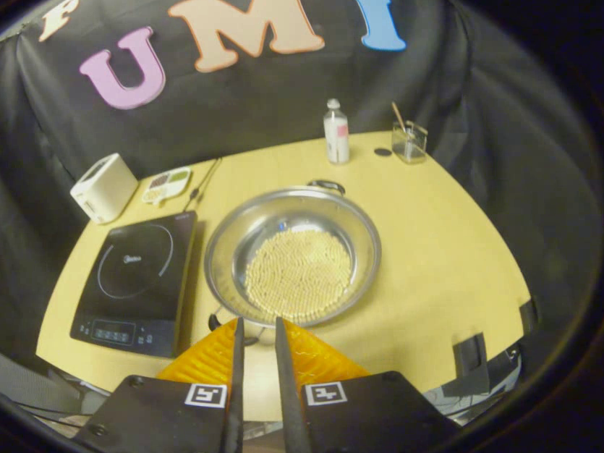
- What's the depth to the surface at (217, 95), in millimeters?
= 549
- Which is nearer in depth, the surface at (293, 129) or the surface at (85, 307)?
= surface at (85, 307)
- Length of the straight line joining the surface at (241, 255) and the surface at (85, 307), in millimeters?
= 366
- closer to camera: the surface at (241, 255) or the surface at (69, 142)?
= surface at (241, 255)
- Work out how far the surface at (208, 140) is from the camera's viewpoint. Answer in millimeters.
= 669
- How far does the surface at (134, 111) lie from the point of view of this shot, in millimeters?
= 507
